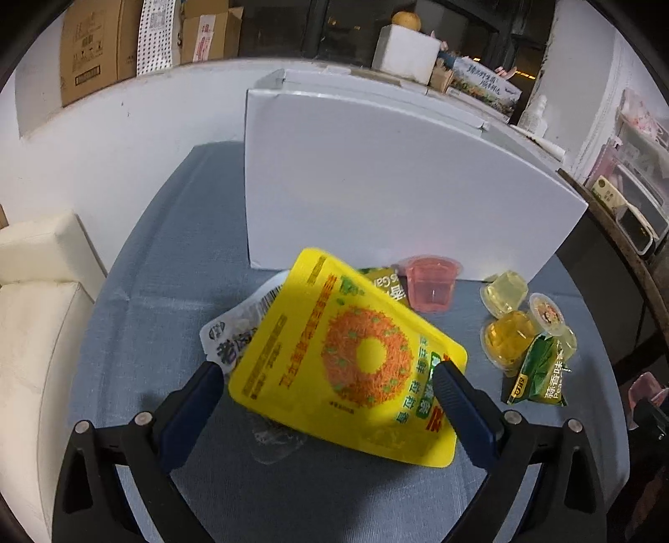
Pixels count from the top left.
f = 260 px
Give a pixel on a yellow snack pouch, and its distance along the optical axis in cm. (356, 359), 11.2 centimeters
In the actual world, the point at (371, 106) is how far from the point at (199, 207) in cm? 18.5 centimeters
